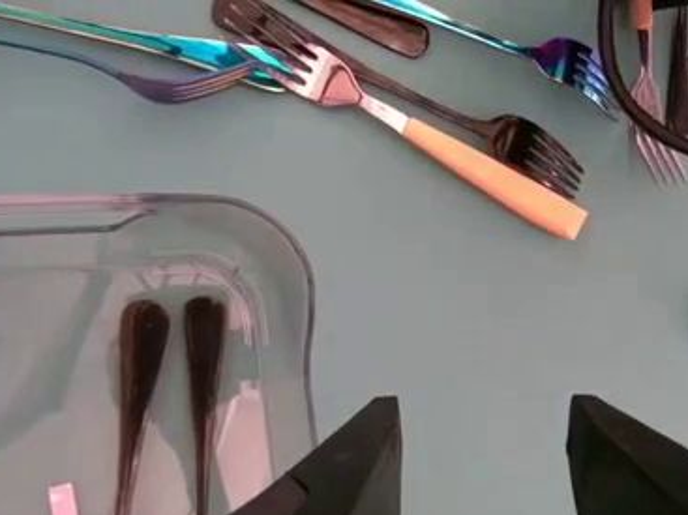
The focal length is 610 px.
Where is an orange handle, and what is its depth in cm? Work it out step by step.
Pixel: (542, 206)
Edges: (403, 130), (580, 228)
Size in pixels = √((580 − 403)² + (228 − 130)²) = 202 px
Real size ≈ 10.9 cm
Depth = focal length × real size / size in pixels = 610 × 10.9 / 202 = 32.9 cm
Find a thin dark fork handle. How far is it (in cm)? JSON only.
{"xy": [147, 319], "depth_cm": 27.2}
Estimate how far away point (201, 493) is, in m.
0.282
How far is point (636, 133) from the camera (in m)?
0.358
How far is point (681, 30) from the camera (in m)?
0.368
